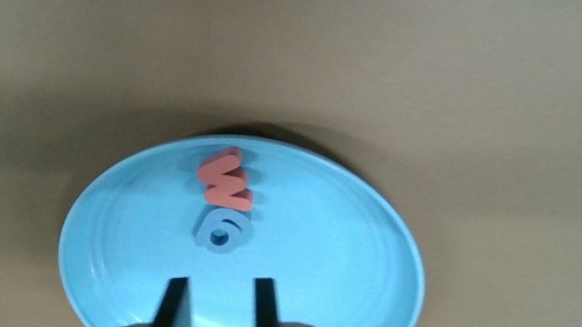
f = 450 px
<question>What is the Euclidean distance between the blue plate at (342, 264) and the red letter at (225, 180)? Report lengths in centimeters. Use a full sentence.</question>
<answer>The blue plate at (342, 264) and the red letter at (225, 180) sit about 8.7 cm from each other.</answer>
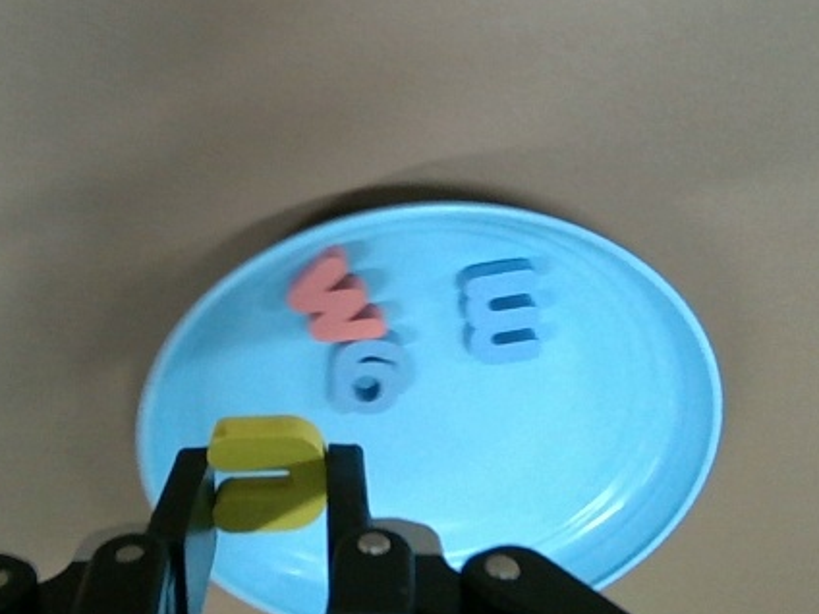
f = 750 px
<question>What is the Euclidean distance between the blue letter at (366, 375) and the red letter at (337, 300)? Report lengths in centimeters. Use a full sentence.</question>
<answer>The blue letter at (366, 375) and the red letter at (337, 300) sit about 3.8 cm from each other.</answer>
